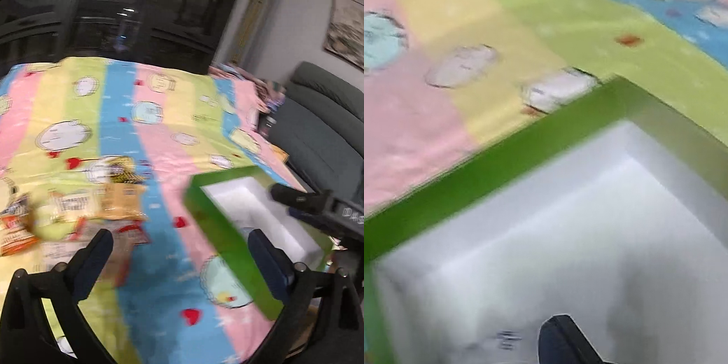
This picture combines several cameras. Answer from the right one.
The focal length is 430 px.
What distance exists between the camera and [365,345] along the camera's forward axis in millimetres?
168

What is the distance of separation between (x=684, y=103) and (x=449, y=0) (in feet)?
1.169

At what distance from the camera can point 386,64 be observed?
0.527 metres

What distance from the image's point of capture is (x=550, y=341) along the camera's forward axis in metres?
0.109

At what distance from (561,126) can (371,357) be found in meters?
0.175

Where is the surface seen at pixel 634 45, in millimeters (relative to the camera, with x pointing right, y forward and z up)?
(99, 427, 137)

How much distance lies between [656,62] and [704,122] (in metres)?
0.096

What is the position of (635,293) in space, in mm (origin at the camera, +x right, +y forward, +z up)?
(55, 243, -62)

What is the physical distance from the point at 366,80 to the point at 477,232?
33.8 cm

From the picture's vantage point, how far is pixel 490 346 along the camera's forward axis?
0.628ft

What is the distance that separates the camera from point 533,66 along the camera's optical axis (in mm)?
432

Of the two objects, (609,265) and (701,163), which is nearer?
(701,163)

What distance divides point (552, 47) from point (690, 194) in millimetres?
253

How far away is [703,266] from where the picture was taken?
244mm

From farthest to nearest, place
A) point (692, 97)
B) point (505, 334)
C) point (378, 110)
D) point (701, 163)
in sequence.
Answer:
point (378, 110), point (692, 97), point (701, 163), point (505, 334)

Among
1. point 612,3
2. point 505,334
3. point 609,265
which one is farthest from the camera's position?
point 612,3

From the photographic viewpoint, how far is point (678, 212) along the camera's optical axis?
10.83 inches

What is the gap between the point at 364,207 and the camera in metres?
0.347

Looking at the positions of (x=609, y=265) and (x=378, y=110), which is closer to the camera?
(x=609, y=265)

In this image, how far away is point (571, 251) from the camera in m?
0.274

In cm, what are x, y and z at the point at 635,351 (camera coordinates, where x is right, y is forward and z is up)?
(5.4, 21.8, -8.7)

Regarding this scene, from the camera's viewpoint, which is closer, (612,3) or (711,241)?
(711,241)

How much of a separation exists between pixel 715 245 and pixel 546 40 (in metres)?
0.303
